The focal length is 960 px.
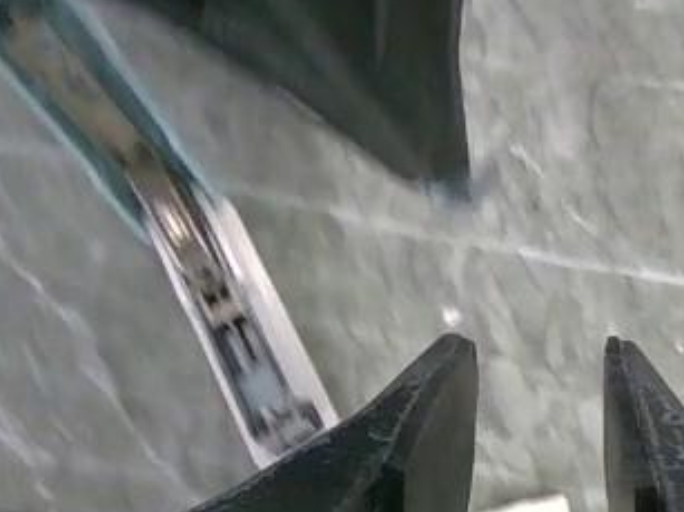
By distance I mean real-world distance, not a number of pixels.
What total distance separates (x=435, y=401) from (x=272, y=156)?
27.0cm

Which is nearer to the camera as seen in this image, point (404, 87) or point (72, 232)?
point (404, 87)

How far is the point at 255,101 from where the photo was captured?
0.38m

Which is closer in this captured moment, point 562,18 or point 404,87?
point 404,87

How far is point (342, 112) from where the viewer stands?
0.641 ft

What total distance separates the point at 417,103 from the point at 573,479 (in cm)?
16.4

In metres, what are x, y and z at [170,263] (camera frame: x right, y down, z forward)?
(-0.054, 0.002, 0.338)

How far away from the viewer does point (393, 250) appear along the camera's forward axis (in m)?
0.35

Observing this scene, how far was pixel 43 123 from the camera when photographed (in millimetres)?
401

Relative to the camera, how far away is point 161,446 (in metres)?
0.35

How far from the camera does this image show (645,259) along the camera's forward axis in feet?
1.07

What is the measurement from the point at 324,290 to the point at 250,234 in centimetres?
3.5

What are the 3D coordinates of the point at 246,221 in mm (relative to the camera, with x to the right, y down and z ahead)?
(-32, -13, 368)

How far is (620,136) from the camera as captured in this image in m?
0.34

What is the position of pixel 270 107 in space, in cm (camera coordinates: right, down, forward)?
(-2.5, -5.6, 38.0)

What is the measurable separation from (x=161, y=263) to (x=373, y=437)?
0.909ft

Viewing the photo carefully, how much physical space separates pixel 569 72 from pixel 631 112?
2.9 centimetres

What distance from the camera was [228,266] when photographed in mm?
334

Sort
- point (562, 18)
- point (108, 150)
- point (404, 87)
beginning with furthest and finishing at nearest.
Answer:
point (562, 18) > point (108, 150) > point (404, 87)

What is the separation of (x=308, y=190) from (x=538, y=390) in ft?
0.37

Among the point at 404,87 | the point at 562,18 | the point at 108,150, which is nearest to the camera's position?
the point at 404,87

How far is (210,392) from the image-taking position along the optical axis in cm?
35.0

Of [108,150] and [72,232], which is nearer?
[108,150]
